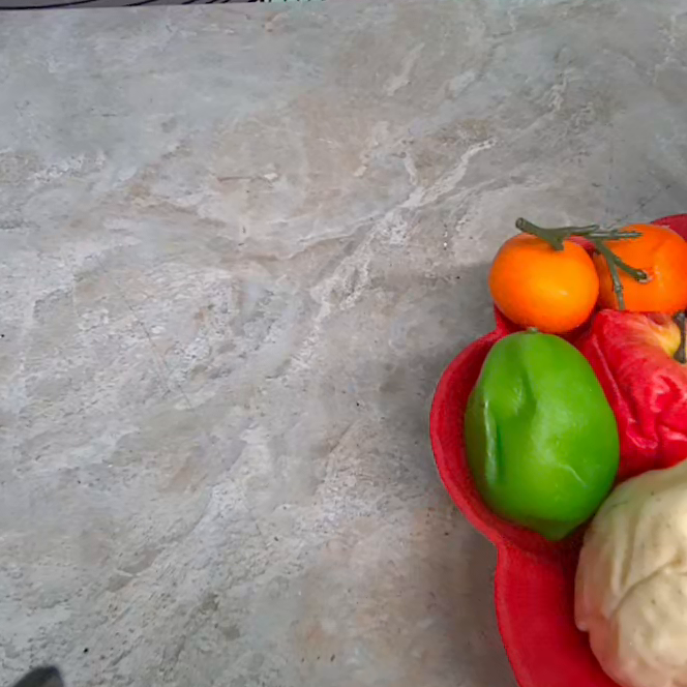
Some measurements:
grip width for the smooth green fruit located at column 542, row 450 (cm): 5
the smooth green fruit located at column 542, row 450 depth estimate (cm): 23
